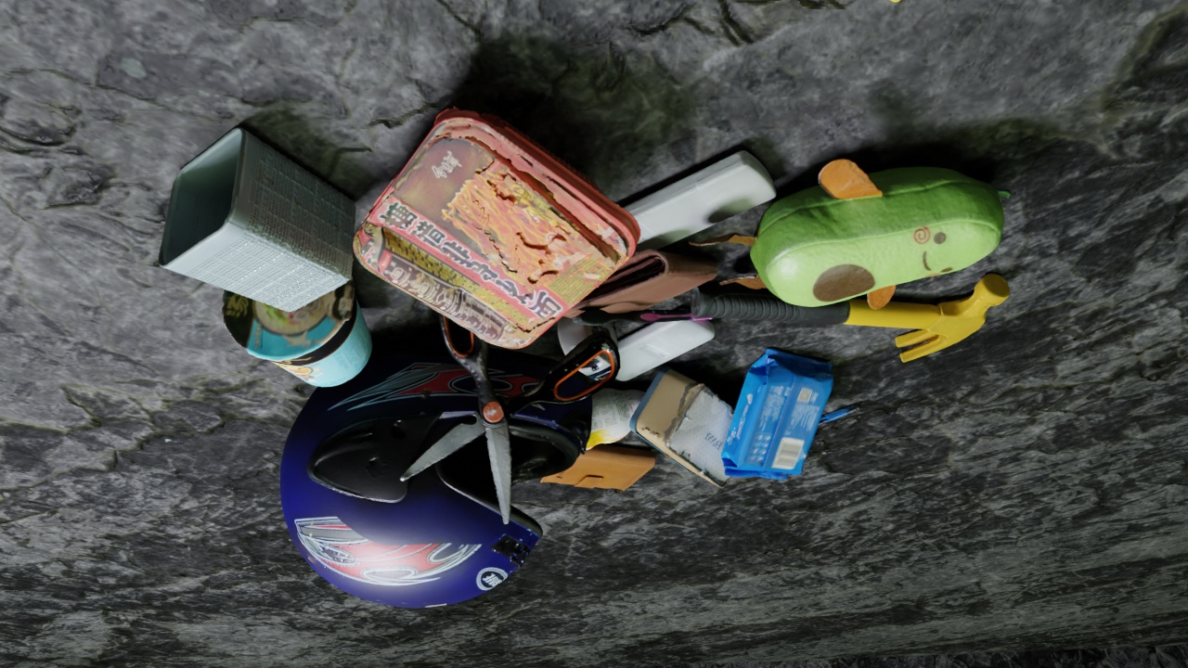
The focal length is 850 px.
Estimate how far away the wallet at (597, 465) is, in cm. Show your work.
Edges: (541, 481), (654, 455)
Actual size parallel to the image plane ≈ 15.9 cm
Size in pixels = √((654 − 541)² + (481 − 455)²) = 116 px
Distance = focal length × actual size / size in pixels = 850 × 15.9 / 116 = 116.5 cm
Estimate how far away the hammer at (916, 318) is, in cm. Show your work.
Edges: (691, 312), (1009, 294)
Actual size parallel to the image plane ≈ 31.3 cm
Size in pixels = √((1009 − 691)² + (312 − 294)²) = 319 px
Distance = focal length × actual size / size in pixels = 850 × 31.3 / 319 = 83.4 cm
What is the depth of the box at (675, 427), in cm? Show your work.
Edges: (632, 416), (728, 478)
Actual size parallel to the image plane ≈ 13.2 cm
Size in pixels = √((728 − 632)² + (478 − 416)²) = 114 px
Distance = focal length × actual size / size in pixels = 850 × 13.2 / 114 = 98.4 cm
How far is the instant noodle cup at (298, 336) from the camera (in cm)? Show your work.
Edges: (231, 334), (371, 335)
Actual size parallel to the image plane ≈ 12.4 cm
Size in pixels = √((371 − 231)² + (335 − 334)²) = 140 px
Distance = focal length × actual size / size in pixels = 850 × 12.4 / 140 = 75.3 cm
